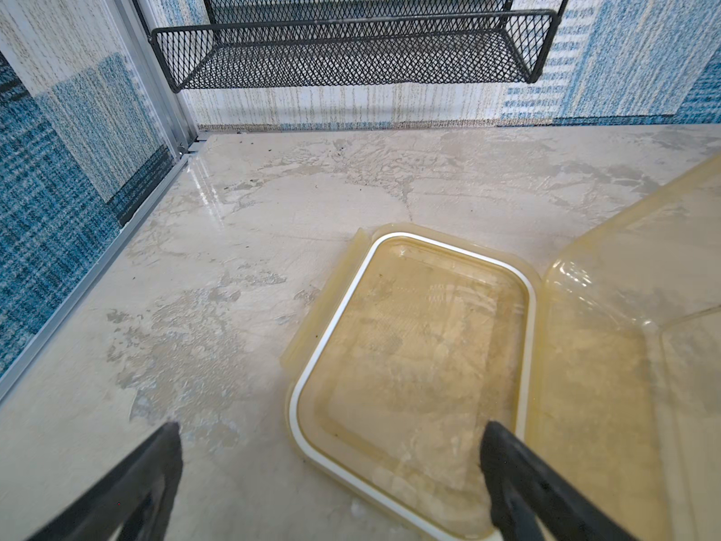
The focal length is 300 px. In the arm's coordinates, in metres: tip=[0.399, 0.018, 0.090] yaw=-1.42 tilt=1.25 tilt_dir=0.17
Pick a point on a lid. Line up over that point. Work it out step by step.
Lid: pixel (417, 367)
Going straight down, the gripper lands at: (344, 486)
Offset right in the picture ≈ 0.046 m
Offset up in the picture ≈ 0.056 m
Picture right, in the arm's axes = (cos(yaw), sin(yaw)) = (cos(-1.42), sin(-1.42)) = (0.150, -0.989)
Picture up, in the arm's axes = (-sin(yaw), cos(yaw)) = (0.989, 0.150)
Move = offset right · picture right + offset up · picture up = 0.046 · (0.150, -0.989) + 0.056 · (0.989, 0.150) = (0.062, -0.037) m
Target = tip + move = (0.399, 0.018) + (0.062, -0.037) = (0.461, -0.019) m
Length of the move = √(0.062² + (-0.037)²) = 0.072 m
Lined up to begin with (within 0.02 m)? 0.072 ≥ 0.02, so no
